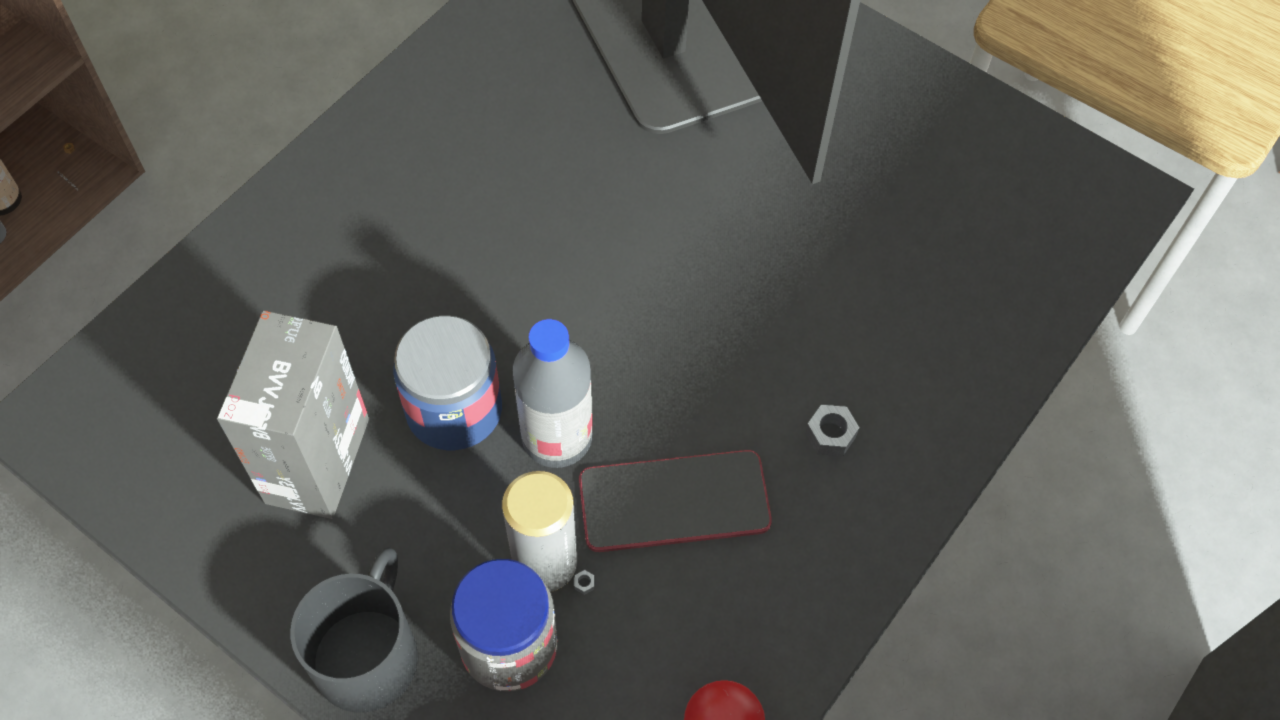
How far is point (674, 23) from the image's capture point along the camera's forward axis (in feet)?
4.50

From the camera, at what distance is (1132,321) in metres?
2.24

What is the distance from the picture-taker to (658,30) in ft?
4.56

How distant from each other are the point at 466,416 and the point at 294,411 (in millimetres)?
161

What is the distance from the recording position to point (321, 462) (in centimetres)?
111.1

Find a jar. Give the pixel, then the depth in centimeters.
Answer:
[448,382], 112.8 centimeters

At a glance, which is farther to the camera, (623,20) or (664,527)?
(623,20)

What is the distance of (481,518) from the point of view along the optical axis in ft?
3.87

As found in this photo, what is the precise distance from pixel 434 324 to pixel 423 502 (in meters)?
0.15

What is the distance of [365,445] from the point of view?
120.9 cm

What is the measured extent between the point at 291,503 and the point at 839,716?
106.1 cm

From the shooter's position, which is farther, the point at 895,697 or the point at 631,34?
the point at 895,697

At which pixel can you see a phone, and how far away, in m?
[674, 501], 1.180 m

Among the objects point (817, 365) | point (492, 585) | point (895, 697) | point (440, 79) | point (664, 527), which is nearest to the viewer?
point (492, 585)

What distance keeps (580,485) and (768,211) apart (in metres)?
0.34

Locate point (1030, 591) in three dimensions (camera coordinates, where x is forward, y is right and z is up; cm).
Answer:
(206.2, 58.0, -34.4)

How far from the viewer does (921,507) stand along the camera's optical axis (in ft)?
3.90

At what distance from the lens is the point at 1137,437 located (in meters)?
2.19

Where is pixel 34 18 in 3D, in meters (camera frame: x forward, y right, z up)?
(2.130, -0.928, 0.524)
